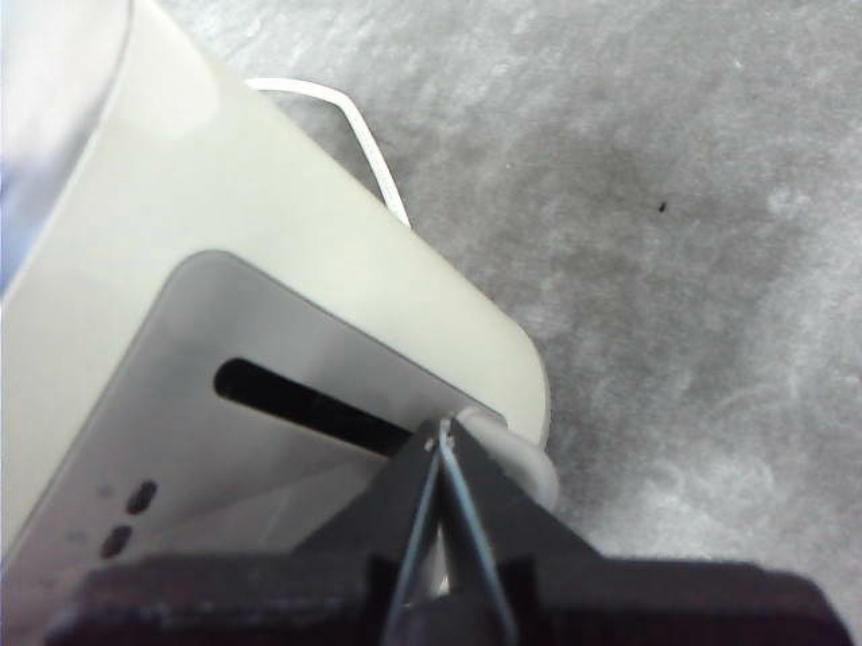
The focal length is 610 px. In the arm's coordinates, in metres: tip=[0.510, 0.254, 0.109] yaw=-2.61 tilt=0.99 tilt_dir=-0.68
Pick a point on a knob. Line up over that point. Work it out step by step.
Knob: at (523, 464)
Going straight down, the gripper lands at: (569, 539)
Error right in the picture ≈ 0.006 m (measured parallel to the ground, though from here the point appears left of the landing spot)
Error up in the picture ≈ 0.008 m
Picture right, in the arm's axes = (cos(yaw), sin(yaw)) = (cos(-2.61), sin(-2.61)) = (-0.862, -0.507)
Picture up, in the arm's axes = (-sin(yaw), cos(yaw)) = (0.507, -0.862)
Move = error right · picture right + error up · picture up = 0.006 · (-0.862, -0.507) + 0.008 · (0.507, -0.862) = (-0.001, -0.010) m
New position = tip + move = (0.510, 0.254) + (-0.001, -0.010) = (0.509, 0.244) m
Distance to move = √((-0.001)² + (-0.010)²) = 0.010 m
Lined up to begin with (within 0.02 m)? 0.010 < 0.02, so yes
